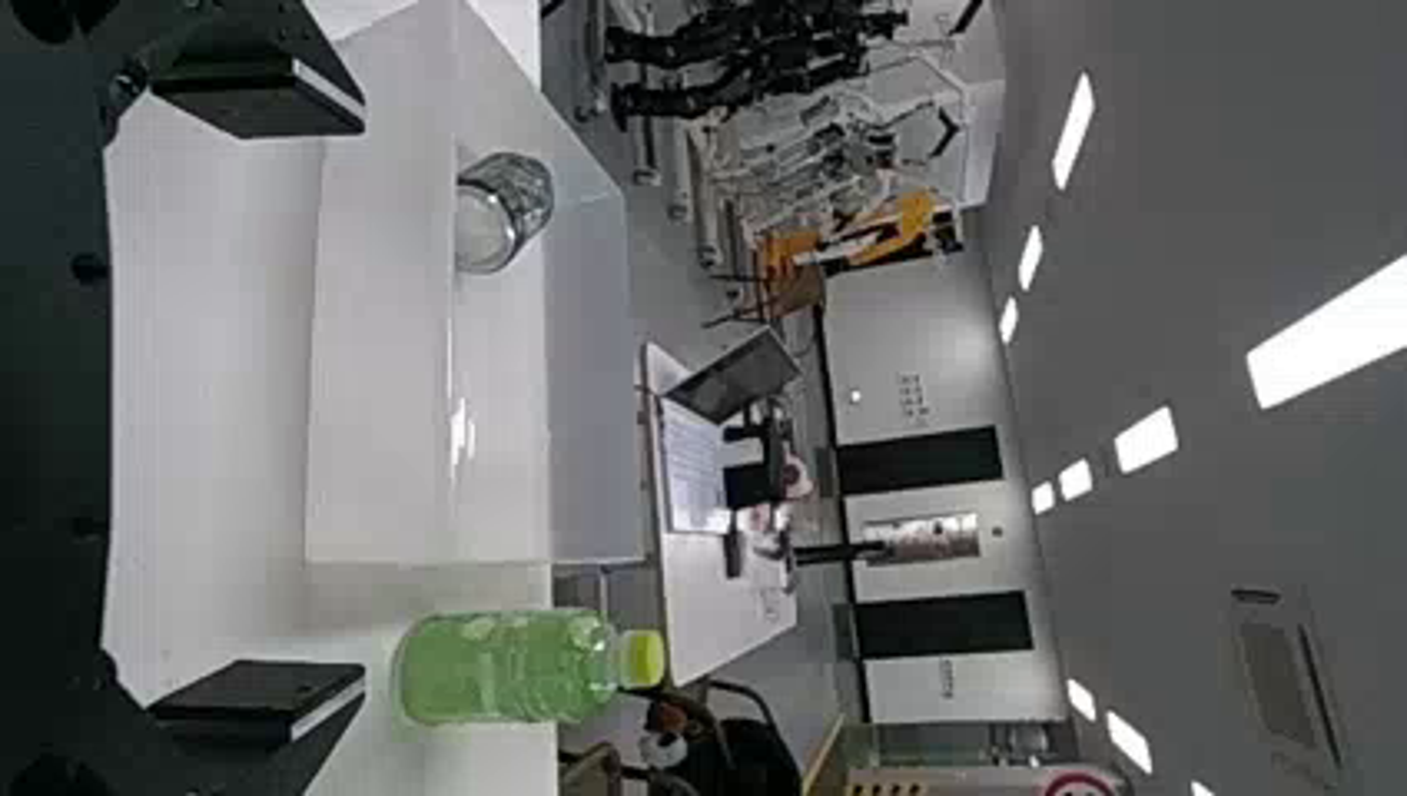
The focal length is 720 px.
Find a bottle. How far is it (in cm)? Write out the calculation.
Location: (516, 664)
Edges: (396, 670), (664, 663)
Size in pixels = √((664 − 396)² + (670 − 663)²) = 268 px
Actual size ≈ 15.5 cm
Depth = focal length × actual size / size in pixels = 720 × 15.5 / 268 = 41.6 cm
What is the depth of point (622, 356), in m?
0.62
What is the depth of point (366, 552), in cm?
35.5
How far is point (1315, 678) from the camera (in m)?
3.06
